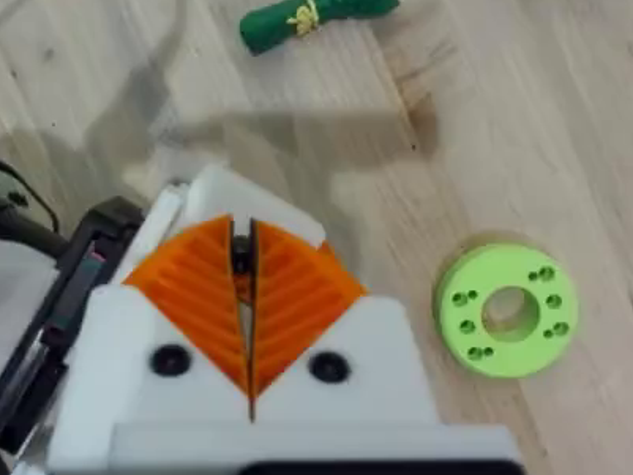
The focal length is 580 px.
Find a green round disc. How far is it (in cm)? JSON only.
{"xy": [505, 347], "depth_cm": 37.6}
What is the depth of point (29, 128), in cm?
38.7
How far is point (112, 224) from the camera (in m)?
0.197
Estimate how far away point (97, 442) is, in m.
0.104
